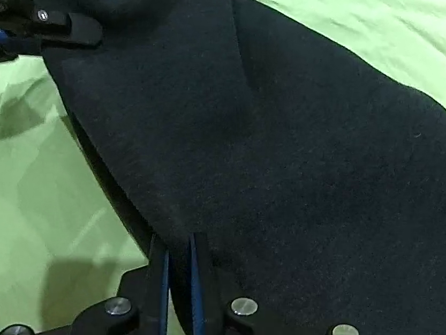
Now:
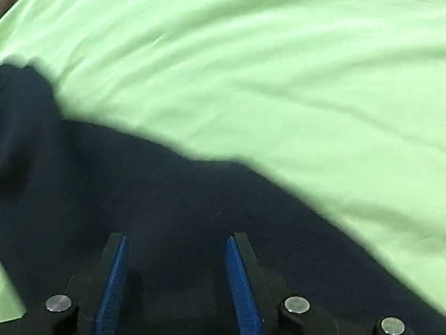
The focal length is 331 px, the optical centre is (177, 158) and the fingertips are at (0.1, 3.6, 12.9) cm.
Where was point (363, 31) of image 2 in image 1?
out of view
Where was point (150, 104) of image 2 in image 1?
[308, 9]
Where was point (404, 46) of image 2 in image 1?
out of view
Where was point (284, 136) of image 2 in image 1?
out of view
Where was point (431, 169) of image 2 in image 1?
out of view
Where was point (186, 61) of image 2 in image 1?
out of view
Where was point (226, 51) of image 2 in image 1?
out of view
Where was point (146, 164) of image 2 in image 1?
[320, 60]
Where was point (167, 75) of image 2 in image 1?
out of view
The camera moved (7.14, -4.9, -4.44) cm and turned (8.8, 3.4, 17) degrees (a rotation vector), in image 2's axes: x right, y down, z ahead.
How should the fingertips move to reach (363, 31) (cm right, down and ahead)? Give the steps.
In image 1: out of view, so can't triangulate
Depth ~ 22.0 cm
Right of the camera ~ 14.9 cm
Down from the camera ~ -10.1 cm
Offset = (right, down, depth) - fingertips = (14.9, -10.1, 22.0) - (0.1, 3.6, 12.9) = (14.8, -13.7, 9.1) cm
Would closing now pinch that exact spot? no
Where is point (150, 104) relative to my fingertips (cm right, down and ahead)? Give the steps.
In image 1: (308, 9)
Lens distortion: too large to triangulate
Depth ~ 26.5 cm
Right of the camera = (x - centre x) * depth / focal length = (150 - 177) * 26.5 / 331 = -2.2 cm
Down from the camera = (y - centre y) * depth / focal length = (104 - 158) * 26.5 / 331 = -4.3 cm
Offset = (right, down, depth) - fingertips = (-2.2, -4.3, 26.5) - (0.1, 3.6, 12.9) = (-2.3, -7.9, 13.6) cm
Would closing now pinch that exact spot? no
